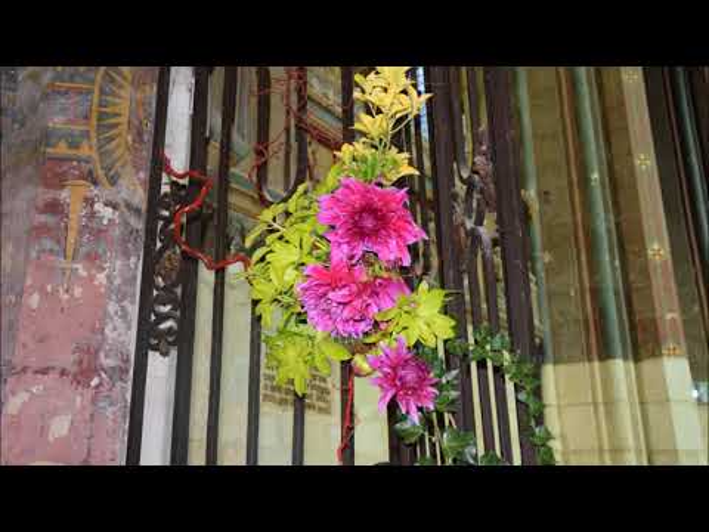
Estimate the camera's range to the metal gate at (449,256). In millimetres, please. Roughly 1838mm from the viewpoint.
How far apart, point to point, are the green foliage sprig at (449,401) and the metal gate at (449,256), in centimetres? The distance is about 29.0cm.
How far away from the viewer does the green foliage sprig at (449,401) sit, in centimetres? The green foliage sprig at (449,401) sits about 163.9cm away.
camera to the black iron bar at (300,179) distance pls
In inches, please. Somewhere near 76.5in.
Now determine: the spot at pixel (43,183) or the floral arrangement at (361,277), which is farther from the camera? It would be the spot at pixel (43,183).
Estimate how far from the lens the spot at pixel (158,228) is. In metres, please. 2.065m from the camera.
